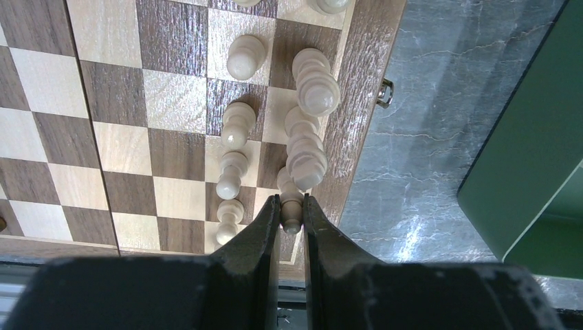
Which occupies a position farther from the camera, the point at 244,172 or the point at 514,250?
the point at 514,250

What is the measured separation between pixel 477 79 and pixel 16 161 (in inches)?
10.45

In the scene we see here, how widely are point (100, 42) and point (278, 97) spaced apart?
0.083 meters

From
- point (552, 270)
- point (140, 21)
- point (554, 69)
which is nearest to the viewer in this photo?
point (140, 21)

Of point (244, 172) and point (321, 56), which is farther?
point (244, 172)

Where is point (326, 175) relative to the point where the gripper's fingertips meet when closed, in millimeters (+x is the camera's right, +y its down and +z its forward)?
(19, -13, 25)

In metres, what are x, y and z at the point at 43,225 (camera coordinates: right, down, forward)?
(-0.161, 0.038, 0.188)

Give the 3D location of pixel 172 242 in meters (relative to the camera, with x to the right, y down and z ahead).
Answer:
(-0.083, 0.051, 0.198)

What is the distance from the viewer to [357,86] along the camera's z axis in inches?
5.80

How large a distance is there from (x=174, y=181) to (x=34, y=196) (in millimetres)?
87

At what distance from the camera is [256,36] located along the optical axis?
5.26 inches

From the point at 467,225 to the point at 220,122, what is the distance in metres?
0.204

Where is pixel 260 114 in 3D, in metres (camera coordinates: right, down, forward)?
(-0.018, -0.026, 0.153)

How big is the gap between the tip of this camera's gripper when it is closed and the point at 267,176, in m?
0.031

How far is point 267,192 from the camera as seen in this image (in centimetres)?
17.9

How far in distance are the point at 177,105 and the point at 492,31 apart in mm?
171

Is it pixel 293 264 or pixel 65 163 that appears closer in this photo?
pixel 65 163

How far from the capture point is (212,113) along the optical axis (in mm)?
152

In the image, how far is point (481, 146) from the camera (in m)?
0.195

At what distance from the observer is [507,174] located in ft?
0.556

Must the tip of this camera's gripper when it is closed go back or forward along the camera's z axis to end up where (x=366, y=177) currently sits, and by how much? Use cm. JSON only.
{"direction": "forward", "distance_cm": 5.6}

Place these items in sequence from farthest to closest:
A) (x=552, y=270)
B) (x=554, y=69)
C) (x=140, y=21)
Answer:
(x=552, y=270) → (x=554, y=69) → (x=140, y=21)

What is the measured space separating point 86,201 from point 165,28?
11.8cm

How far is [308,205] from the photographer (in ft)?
0.410

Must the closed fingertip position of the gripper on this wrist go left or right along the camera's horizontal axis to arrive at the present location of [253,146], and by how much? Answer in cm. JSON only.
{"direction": "left", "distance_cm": 2.2}

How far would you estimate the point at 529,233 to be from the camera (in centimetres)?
20.6

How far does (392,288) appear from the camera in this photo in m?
0.032
